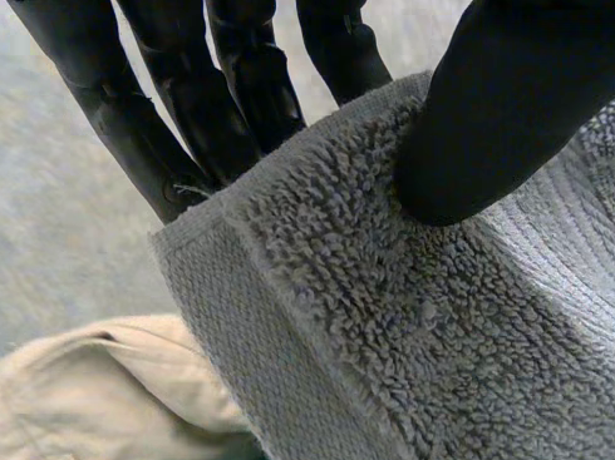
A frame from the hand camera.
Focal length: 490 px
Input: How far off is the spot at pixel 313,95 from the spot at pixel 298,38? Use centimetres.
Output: 7.3cm.
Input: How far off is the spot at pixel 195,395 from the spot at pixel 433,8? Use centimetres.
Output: 58.3cm.
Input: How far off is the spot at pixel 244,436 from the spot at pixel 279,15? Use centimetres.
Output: 48.8cm.
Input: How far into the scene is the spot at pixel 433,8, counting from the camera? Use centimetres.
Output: 67.1cm.
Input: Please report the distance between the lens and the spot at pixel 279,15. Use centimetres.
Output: 61.5cm.
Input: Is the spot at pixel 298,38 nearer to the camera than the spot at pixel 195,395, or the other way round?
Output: The spot at pixel 195,395.
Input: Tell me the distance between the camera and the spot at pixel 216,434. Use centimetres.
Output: 37.9cm.
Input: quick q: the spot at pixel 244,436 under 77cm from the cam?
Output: Yep.
